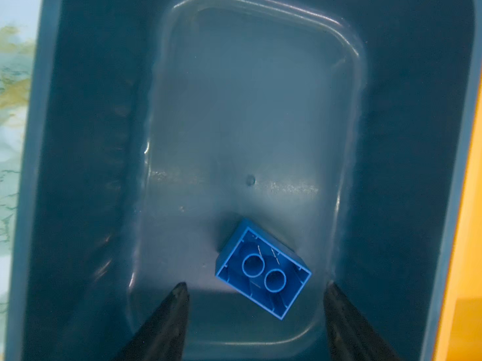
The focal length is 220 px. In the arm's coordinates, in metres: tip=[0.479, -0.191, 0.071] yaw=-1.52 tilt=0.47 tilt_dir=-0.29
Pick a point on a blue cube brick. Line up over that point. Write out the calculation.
Blue cube brick: at (257, 265)
Where the gripper would land: (242, 260)
Gap right in the picture ~ 0.009 m
Gap up in the picture ~ -0.004 m
Picture right, in the arm's axes = (cos(yaw), sin(yaw)) = (cos(-1.52), sin(-1.52)) = (0.051, -0.999)
Picture up, in the arm's axes = (-sin(yaw), cos(yaw)) = (0.999, 0.051)
Move = gap right * picture right + gap up * picture up = 0.009 * (0.051, -0.999) + (-0.004) * (0.999, 0.051) = (-0.004, -0.009) m
New position = tip + move = (0.479, -0.191) + (-0.004, -0.009) = (0.475, -0.200) m
Distance to move = sqrt((-0.004)**2 + (-0.009)**2) = 0.010 m
Lined up already (within 0.02 m)? 0.010 < 0.02, so yes
